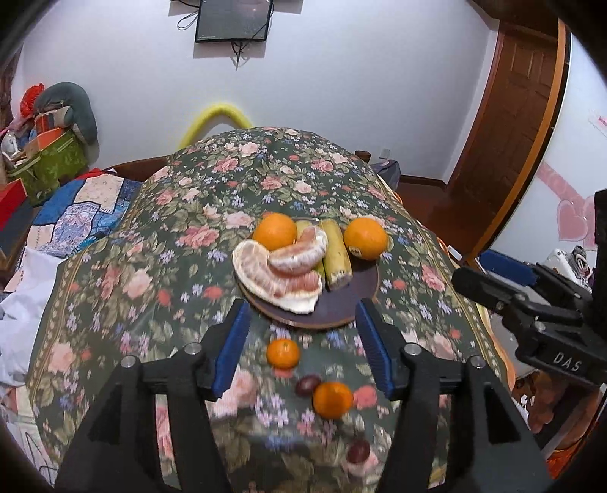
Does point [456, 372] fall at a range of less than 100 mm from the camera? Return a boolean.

true

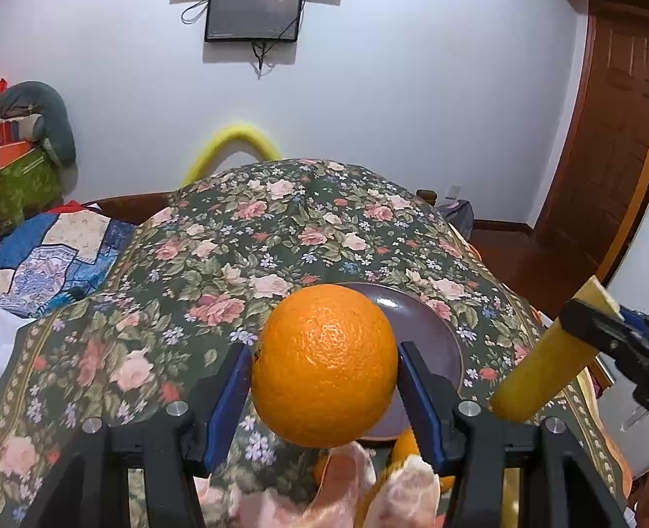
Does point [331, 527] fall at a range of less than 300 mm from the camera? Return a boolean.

true

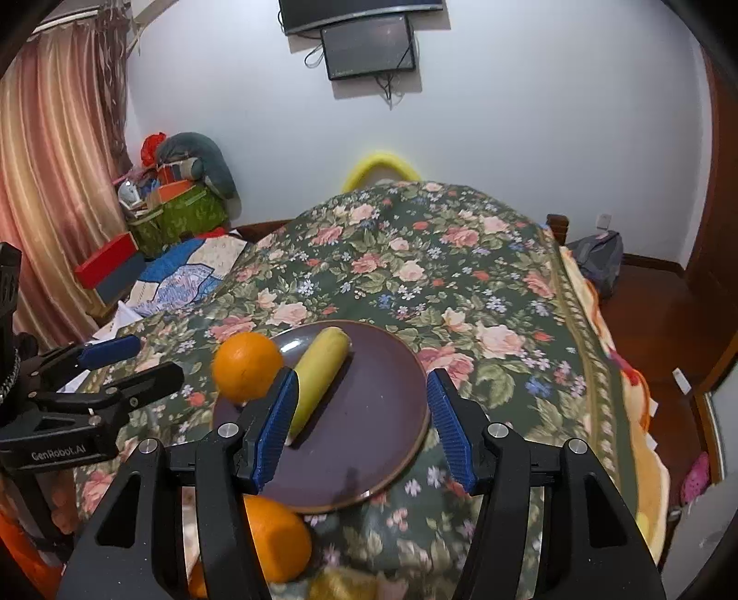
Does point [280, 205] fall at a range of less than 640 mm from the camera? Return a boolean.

false

